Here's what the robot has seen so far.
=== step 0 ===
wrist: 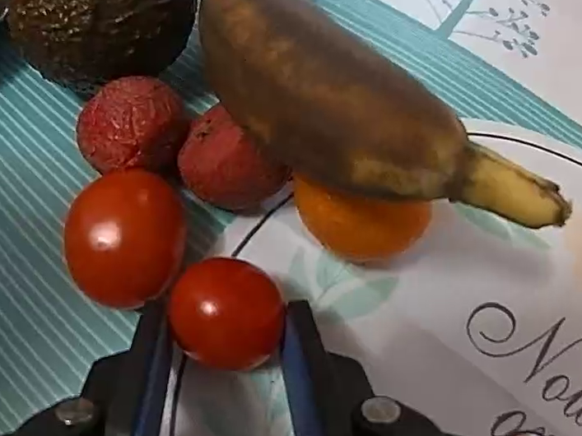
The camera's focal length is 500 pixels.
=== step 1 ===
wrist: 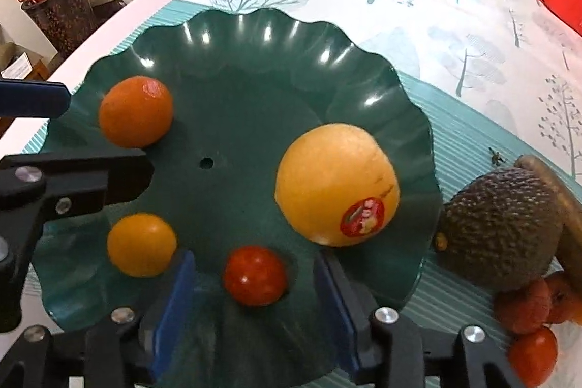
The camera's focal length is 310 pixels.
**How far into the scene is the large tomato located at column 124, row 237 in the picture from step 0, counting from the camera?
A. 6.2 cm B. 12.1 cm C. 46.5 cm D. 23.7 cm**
B. 12.1 cm

